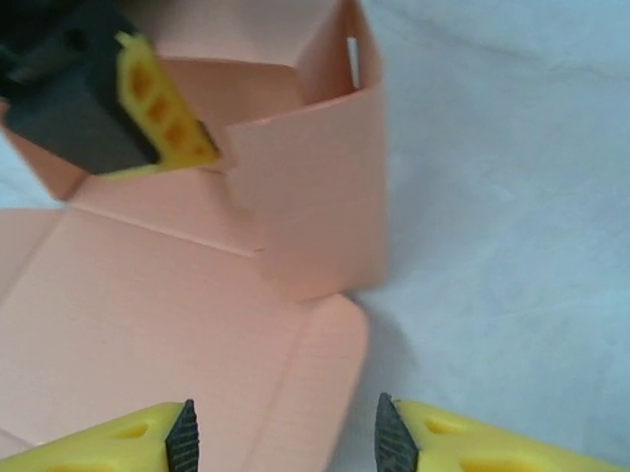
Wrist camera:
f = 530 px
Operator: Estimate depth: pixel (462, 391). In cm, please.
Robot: about 18.9 cm
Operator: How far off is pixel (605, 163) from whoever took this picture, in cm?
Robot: about 22.8 cm
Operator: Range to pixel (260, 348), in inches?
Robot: about 8.2 in
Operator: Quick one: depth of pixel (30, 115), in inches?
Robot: about 6.0 in
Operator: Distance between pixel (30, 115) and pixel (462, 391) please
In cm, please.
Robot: about 16.9 cm
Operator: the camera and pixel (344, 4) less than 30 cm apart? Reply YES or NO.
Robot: YES
